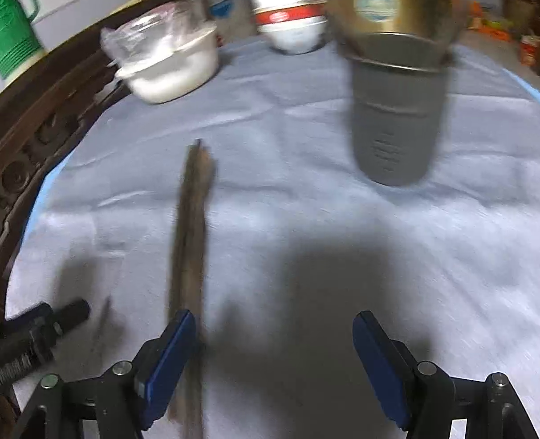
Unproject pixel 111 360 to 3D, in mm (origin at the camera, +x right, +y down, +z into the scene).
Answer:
(-121, 104, 162)

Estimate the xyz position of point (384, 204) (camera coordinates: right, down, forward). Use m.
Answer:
(0.083, -0.012, 0.186)

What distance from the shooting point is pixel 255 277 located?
0.587ft

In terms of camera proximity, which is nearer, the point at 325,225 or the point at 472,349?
the point at 472,349

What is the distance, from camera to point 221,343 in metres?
0.156

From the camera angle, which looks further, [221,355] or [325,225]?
[325,225]

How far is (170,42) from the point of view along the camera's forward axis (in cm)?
31.8

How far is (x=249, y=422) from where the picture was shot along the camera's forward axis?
0.405ft

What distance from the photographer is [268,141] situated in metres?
0.264

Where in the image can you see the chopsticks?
(189,264)

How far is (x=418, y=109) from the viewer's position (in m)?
0.139

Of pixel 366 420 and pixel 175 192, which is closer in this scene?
pixel 366 420

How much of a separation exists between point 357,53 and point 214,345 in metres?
0.220

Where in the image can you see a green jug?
(7,28)

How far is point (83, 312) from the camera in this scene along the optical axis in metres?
0.157

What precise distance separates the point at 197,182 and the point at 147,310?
0.124 meters

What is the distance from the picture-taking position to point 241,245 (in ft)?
0.644

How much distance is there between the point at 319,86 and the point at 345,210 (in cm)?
20.7

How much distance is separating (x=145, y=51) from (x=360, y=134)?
0.338m
